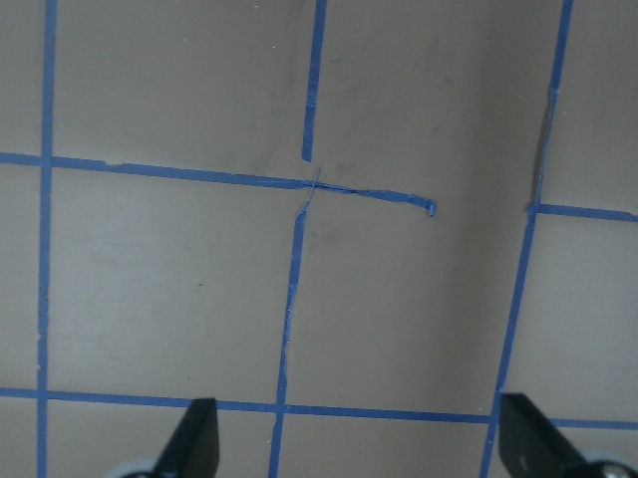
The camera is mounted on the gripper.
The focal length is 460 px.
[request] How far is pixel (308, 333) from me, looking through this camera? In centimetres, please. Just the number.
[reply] 48.5
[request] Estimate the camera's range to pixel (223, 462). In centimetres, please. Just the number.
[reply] 50.4
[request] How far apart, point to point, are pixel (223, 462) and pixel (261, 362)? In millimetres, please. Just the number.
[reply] 123
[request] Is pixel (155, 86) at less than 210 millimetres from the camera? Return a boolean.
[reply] False
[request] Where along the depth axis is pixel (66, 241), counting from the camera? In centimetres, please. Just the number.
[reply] 45.2
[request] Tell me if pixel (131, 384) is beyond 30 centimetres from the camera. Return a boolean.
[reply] True
